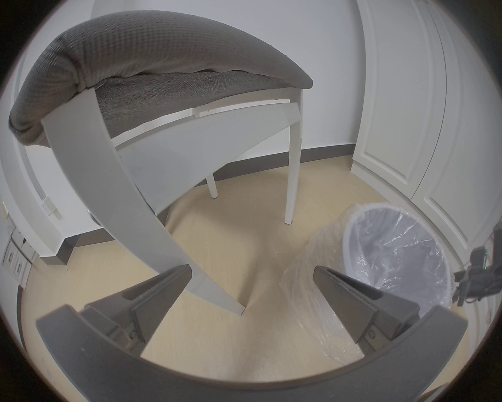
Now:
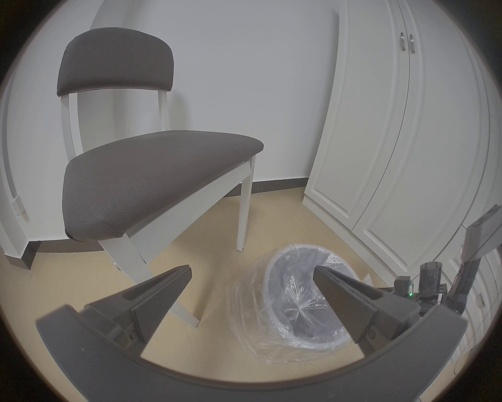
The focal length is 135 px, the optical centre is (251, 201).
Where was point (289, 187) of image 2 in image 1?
[334, 156]
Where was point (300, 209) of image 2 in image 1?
[349, 178]
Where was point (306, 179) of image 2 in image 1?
[352, 145]
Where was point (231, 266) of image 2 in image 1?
[280, 242]
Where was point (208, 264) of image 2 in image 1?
[252, 241]
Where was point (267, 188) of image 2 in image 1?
[309, 158]
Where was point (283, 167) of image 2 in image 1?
[325, 132]
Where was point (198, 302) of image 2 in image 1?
[242, 285]
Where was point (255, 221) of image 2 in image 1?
[302, 191]
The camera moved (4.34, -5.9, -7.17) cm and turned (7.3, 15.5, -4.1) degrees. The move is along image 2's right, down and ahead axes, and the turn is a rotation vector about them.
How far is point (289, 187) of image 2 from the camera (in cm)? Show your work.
In image 1: (334, 156)
Lens distortion: too large to triangulate
Depth by eye ~ 109.9 cm
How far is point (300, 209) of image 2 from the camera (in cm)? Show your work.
In image 1: (349, 178)
Lens distortion: too large to triangulate
Depth by eye ~ 87.8 cm
